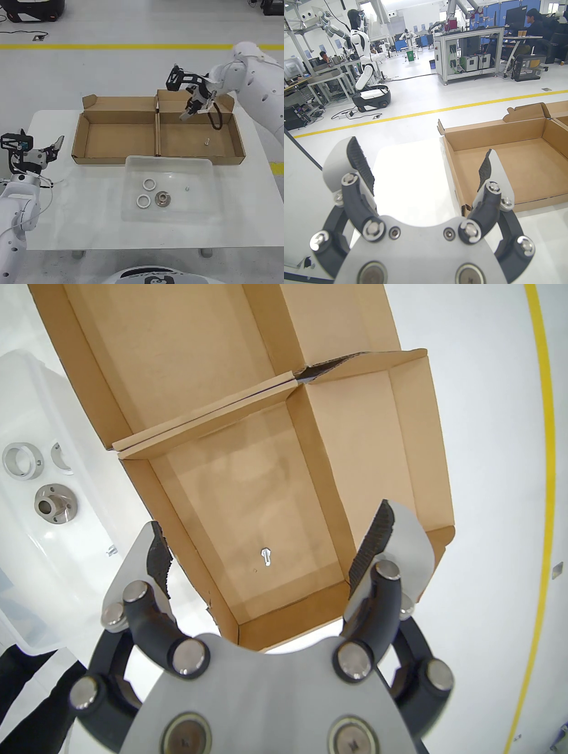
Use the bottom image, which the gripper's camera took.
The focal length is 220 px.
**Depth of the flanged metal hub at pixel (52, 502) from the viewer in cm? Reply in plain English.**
Its depth is about 25.6 cm.

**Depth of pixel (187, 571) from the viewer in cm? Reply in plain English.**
Its depth is about 27.6 cm.

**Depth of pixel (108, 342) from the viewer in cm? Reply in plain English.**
Its depth is about 23.0 cm.

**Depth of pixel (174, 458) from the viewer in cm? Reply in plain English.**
Its depth is about 28.5 cm.

